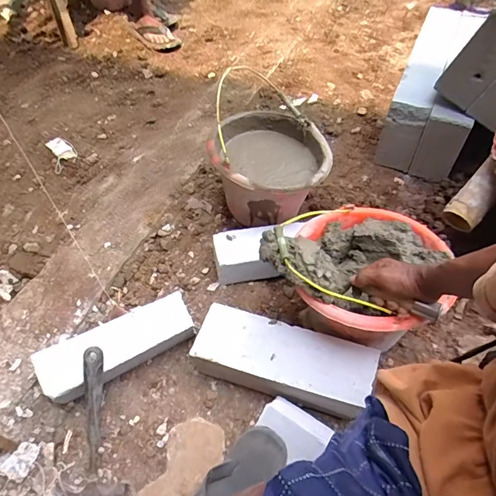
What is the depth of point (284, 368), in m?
0.696
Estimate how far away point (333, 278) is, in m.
0.657
